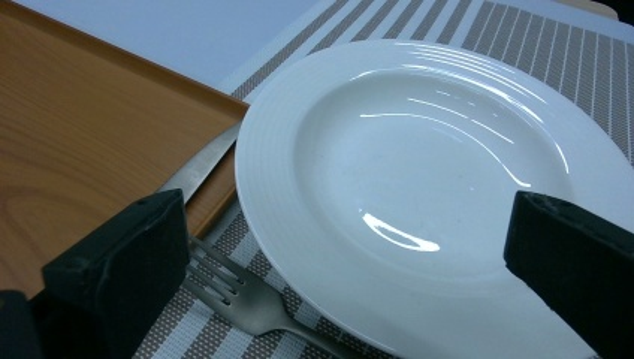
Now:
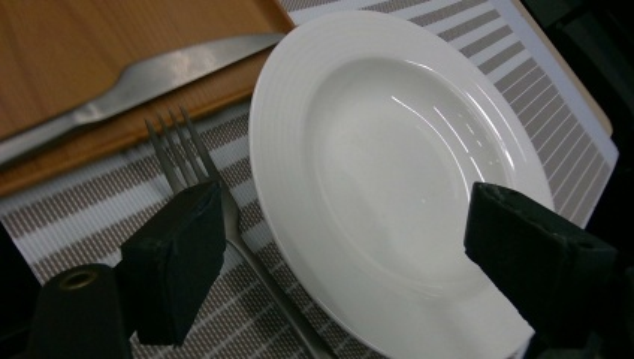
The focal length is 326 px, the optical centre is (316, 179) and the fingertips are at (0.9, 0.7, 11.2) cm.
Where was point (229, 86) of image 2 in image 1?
[221, 187]
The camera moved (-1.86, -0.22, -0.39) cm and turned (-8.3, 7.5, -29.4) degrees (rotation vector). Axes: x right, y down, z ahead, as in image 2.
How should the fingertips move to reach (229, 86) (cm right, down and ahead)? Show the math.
Same point in image 1: (221, 187)
Lens distortion: small
With the camera's turn undone = (221, 187) rotated by (8.3, -7.5, 29.4) degrees = (194, 79)
Disparity in x = 194 - 229 = -35 px
Pixels from centre = 194 - 316 = -122 px
Depth = (focal length × move right - pixels from centre × move ahead) / disparity = (326 × (-1.86) - (-122) × (-0.39)) / (-35) = (-606.36 - 47.58) / (-35) = -653.94 / (-35) = 18.7 cm
Right of the camera = (x - centre x) × depth / focal length = (229 - 316) × 18.7 / 326 = -5.0 cm
Down from the camera = (y - centre y) × depth / focal length = (86 - 179) × 18.7 / 326 = -5.3 cm
Offset = (right, down, depth) - fingertips = (-5.0, -5.3, 18.7) - (0.9, 0.7, 11.2) = (-5.9, -6.0, 7.5) cm
Between the fingers? no
